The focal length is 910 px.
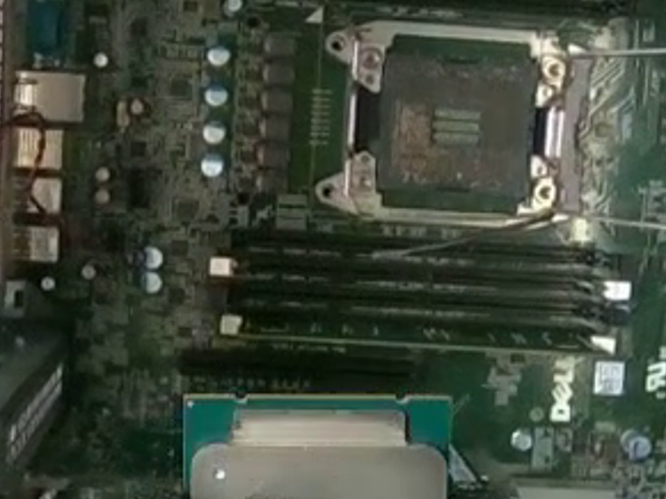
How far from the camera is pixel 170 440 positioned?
35.4 cm

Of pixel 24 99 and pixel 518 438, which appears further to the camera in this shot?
pixel 518 438

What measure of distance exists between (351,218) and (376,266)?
0.021 m

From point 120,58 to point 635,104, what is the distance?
200 mm

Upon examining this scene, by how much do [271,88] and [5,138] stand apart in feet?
0.328

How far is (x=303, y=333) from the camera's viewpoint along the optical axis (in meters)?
0.354

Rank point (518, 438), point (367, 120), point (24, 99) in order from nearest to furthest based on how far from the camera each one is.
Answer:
1. point (24, 99)
2. point (367, 120)
3. point (518, 438)

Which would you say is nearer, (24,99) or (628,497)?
(24,99)

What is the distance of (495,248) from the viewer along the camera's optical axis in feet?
1.176

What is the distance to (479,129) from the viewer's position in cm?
35.1

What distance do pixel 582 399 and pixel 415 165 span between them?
115mm

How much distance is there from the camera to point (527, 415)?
370 millimetres

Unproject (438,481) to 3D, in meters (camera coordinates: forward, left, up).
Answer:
(0.151, -0.017, -0.037)

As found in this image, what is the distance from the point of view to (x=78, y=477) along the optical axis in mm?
311

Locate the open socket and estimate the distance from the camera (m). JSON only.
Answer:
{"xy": [449, 124], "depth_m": 0.350}

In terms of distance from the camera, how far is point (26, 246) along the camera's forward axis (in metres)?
0.326

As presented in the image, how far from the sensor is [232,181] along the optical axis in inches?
13.65

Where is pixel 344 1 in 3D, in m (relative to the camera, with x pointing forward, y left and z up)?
(0.341, -0.004, 0.095)
